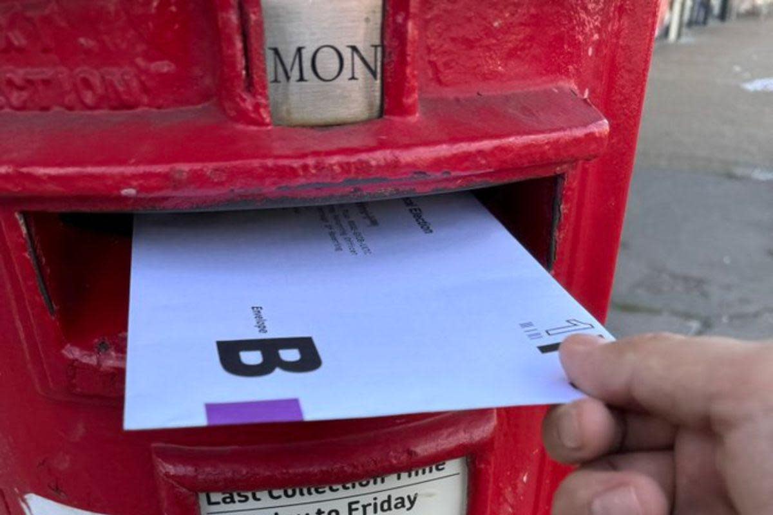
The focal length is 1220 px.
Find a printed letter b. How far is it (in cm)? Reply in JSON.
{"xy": [268, 356], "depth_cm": 41.8}
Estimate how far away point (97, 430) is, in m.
0.50
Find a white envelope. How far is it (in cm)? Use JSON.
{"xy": [341, 317], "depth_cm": 44.2}
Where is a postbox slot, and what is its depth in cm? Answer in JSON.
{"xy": [104, 280], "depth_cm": 52.6}
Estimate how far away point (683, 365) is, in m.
0.42
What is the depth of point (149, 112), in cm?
44.2
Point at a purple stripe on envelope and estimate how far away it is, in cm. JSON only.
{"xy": [254, 411], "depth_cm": 39.0}
